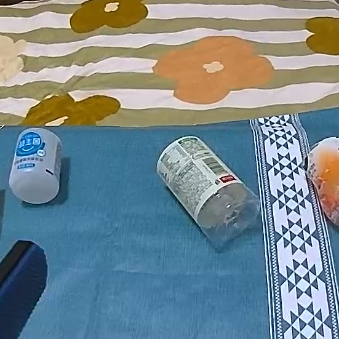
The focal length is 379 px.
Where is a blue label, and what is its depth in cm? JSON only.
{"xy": [36, 167], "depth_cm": 39.5}
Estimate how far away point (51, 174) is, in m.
0.404
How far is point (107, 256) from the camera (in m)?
0.376
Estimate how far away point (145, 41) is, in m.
1.025
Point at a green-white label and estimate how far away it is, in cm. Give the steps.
Pixel: (206, 191)
Opposite edges: (173, 193), (214, 152)
Apparent size = √((214 − 173)² + (193 − 152)²) = 58 px
Physical size ≈ 6.0 cm
Distance = focal length × physical size ÷ apparent size = 379 × 6.0 ÷ 58 = 39.2 cm
